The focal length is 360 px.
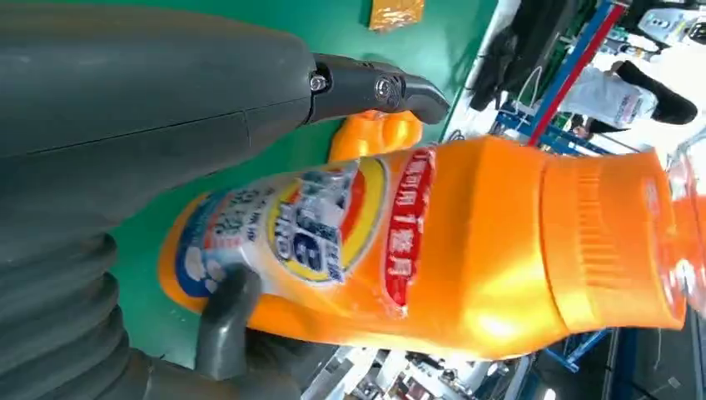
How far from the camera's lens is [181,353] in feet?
1.449
